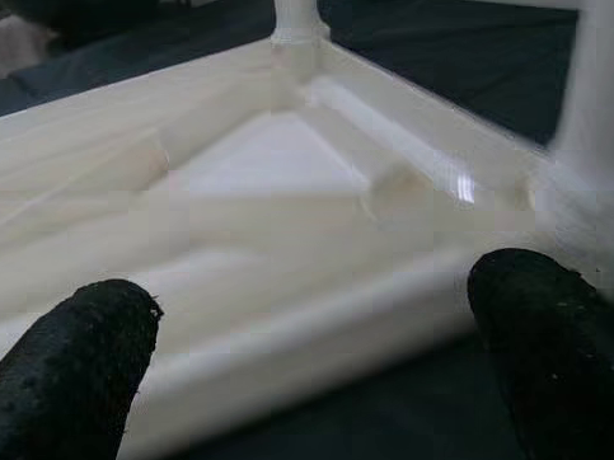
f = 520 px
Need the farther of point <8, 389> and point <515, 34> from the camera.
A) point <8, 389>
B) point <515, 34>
B
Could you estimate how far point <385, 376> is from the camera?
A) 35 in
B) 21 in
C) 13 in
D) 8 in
D
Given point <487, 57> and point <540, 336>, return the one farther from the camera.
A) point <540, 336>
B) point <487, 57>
B
